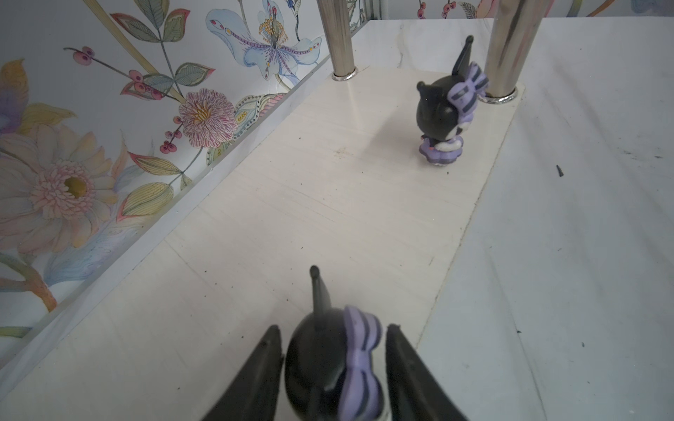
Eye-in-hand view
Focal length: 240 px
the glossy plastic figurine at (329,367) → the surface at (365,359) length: 1.2cm
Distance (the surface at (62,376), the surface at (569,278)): 34.8cm
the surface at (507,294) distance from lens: 17.6cm
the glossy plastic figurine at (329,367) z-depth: 7.4cm
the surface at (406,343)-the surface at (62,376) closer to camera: the surface at (406,343)
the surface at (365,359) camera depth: 7.5cm
